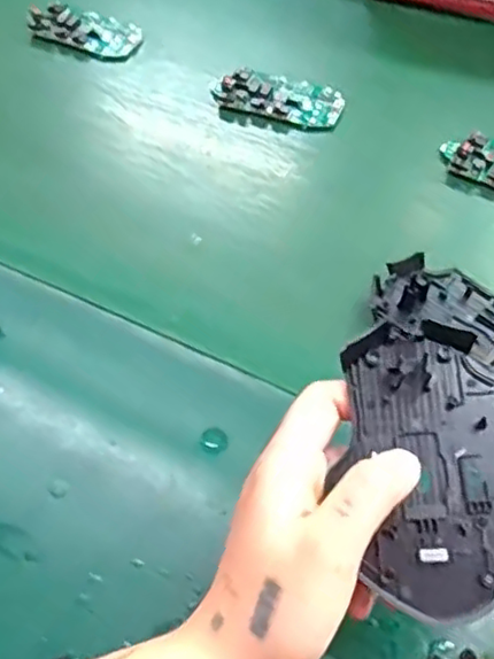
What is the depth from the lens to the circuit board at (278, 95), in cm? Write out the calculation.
Edges: (214, 83), (341, 114)
True size parallel to the image plane ≈ 9.8 cm
Size in the image = √((341 - 214)² + (114 - 83)²) = 131 px
Focal length ≈ 710 px
Depth = focal length · true size / size in the image = 710 · 9.8 / 131 = 53.1 cm
